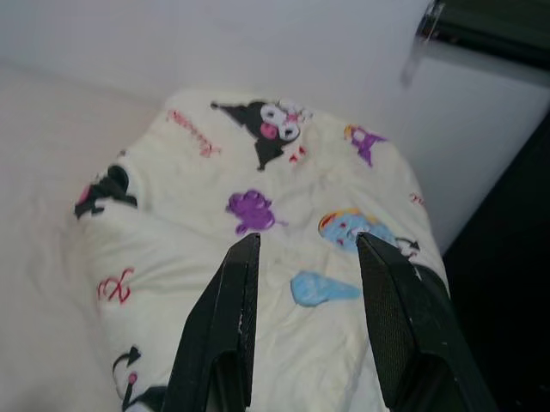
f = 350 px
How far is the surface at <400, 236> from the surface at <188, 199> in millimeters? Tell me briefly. They're about 391mm apart.
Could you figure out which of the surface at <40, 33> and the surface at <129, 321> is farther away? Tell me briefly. The more distant is the surface at <40, 33>.
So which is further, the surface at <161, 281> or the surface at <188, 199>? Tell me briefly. The surface at <188, 199> sits farther back.
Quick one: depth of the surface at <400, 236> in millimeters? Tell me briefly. Close to 649mm.
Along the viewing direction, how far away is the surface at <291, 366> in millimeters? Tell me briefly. Roughly 352mm from the viewpoint.
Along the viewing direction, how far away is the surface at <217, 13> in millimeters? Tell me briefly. Looks like 807mm.
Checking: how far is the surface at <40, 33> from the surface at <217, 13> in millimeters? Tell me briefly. That's roughly 441mm.
